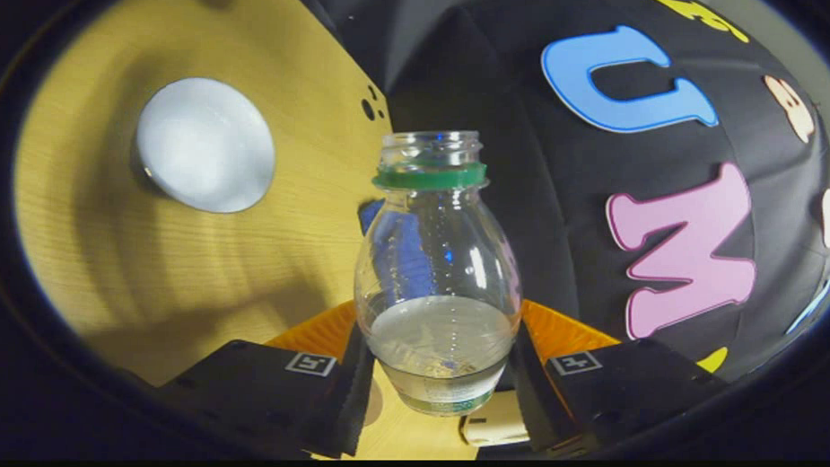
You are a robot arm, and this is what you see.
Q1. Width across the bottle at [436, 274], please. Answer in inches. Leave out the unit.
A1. 2.2

